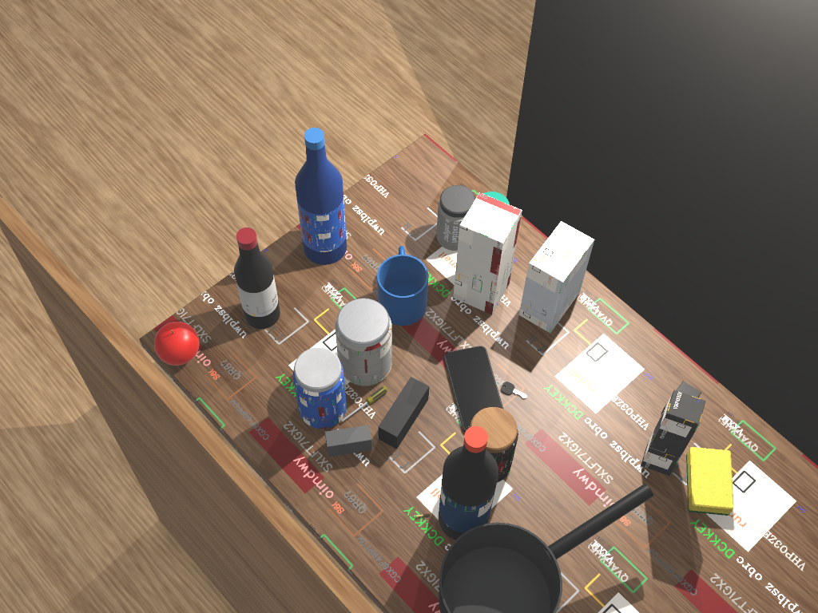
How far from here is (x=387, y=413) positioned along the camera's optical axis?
169.1 cm

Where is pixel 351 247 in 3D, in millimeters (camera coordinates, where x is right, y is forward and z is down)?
(-99, 1903, -102)

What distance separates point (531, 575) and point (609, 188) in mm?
896

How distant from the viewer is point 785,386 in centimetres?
215.1

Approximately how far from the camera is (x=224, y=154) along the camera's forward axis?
9.449ft

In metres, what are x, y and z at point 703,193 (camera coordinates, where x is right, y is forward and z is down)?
(0.533, 1.985, -0.205)

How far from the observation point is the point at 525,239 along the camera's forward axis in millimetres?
1916

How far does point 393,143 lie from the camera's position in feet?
9.53

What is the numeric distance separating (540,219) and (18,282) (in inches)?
50.08

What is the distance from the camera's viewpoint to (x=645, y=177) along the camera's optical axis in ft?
6.86

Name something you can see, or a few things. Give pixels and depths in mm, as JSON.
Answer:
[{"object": "box", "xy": [555, 276], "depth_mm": 1687}]

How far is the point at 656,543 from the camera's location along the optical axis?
1.64m

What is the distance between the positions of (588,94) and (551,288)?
1.728 feet

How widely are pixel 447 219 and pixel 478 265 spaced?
12.7 cm

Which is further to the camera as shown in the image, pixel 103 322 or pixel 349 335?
pixel 349 335

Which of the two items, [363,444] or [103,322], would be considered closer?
[103,322]

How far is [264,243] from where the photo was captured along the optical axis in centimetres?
273.8
